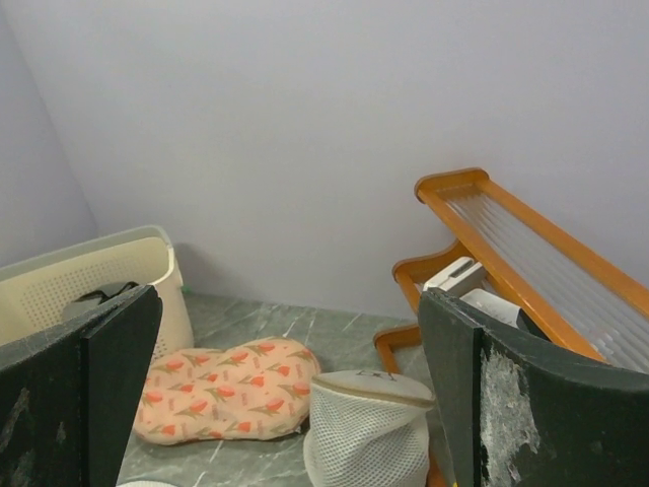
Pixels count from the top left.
[request] how far point (565, 71) from point (92, 262)
[mm] Leave out the unit.
[reply] 892
[request] From the camera's point of view, is point (62, 397) or point (616, 253) farther away?
[reply] point (616, 253)
[request] Need depth of point (56, 320) from the camera. [mm] Leave out the unit.
[reply] 901
